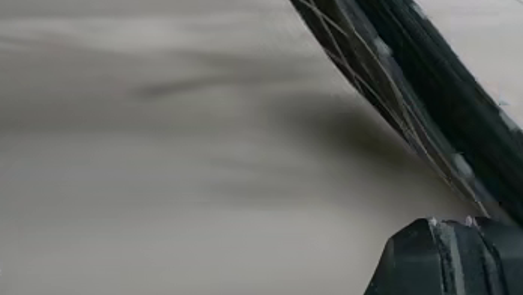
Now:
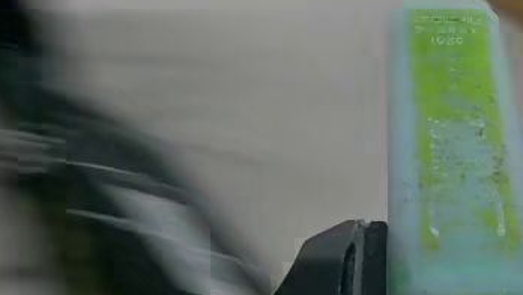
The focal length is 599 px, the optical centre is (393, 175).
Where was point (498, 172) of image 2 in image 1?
moved
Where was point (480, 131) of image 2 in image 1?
moved
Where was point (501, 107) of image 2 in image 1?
moved
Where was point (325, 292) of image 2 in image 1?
on the gripper
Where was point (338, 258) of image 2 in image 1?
on the gripper
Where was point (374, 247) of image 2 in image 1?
on the gripper
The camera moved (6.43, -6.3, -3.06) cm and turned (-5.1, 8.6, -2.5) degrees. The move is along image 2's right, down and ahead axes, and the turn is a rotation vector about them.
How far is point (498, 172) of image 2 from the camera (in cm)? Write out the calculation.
Match in image 1: it moved, so can't triangulate
Estimated depth: about 9.2 cm
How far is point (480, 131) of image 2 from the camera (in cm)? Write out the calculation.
Match in image 1: it moved, so can't triangulate
Estimated depth: about 9.8 cm
